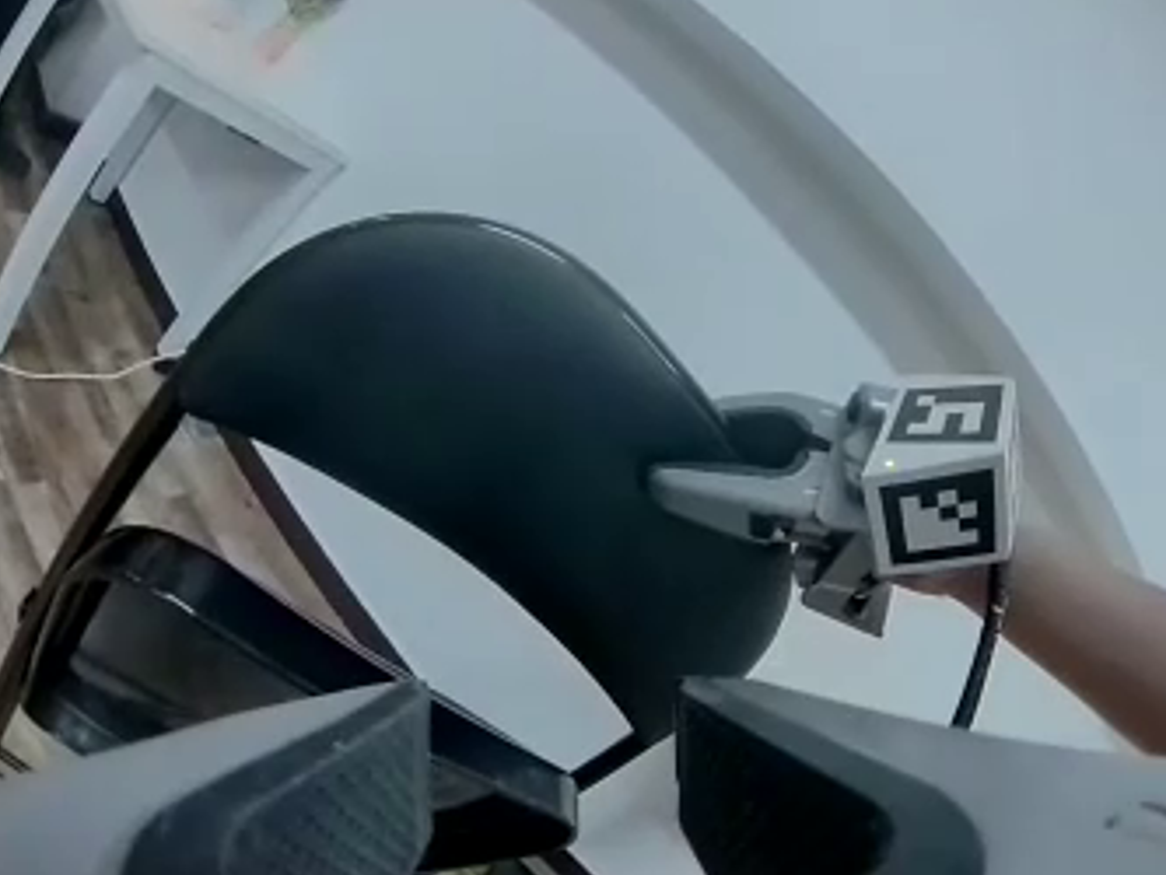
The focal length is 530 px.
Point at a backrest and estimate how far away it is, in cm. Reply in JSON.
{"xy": [449, 365], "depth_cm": 27.9}
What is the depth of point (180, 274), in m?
1.333
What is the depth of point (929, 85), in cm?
74.7
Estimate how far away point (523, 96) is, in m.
1.077
